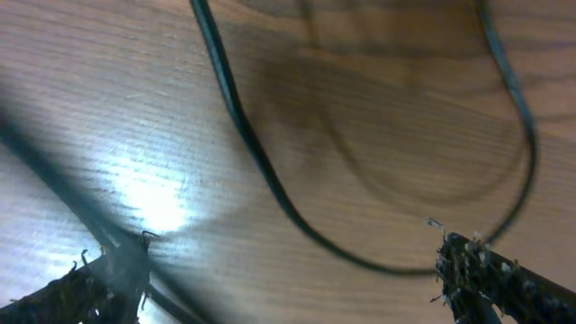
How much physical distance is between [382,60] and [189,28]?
104mm

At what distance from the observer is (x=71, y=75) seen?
0.143 meters

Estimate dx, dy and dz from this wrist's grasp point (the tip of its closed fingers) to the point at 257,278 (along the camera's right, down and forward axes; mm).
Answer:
(-17, 39, 88)

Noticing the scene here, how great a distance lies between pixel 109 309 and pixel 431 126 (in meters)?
0.178

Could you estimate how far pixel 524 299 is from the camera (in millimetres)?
60

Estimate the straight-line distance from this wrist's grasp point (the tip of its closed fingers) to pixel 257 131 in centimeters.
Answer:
8.5

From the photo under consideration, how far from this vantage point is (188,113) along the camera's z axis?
0.155 m

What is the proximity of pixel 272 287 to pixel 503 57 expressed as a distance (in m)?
0.198

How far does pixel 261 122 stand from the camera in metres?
0.161

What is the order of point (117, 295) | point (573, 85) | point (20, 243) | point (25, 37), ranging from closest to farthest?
point (117, 295), point (25, 37), point (20, 243), point (573, 85)

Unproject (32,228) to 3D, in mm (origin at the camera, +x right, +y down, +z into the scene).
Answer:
(-137, 37, 157)

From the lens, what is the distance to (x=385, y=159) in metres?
0.176

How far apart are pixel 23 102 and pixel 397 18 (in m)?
0.197

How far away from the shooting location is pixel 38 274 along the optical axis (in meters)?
0.164

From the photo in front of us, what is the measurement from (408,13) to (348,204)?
0.113 meters

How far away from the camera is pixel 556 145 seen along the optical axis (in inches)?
7.47

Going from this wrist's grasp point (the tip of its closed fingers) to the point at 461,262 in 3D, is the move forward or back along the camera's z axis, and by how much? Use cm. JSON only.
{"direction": "back", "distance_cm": 1.7}

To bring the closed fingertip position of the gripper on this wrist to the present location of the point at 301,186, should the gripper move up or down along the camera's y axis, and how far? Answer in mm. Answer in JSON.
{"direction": "up", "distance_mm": 19}

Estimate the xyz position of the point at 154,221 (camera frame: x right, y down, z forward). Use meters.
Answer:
(-0.075, 0.035, 0.166)

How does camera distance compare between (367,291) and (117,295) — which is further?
(367,291)

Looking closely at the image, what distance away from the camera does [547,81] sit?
0.585 feet

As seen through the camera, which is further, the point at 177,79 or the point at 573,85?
the point at 573,85

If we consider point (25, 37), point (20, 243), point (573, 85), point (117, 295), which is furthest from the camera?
point (573, 85)

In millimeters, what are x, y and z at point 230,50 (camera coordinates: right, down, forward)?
(-28, -57, 150)

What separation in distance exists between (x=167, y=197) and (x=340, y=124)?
10.6cm

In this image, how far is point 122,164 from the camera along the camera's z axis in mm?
156
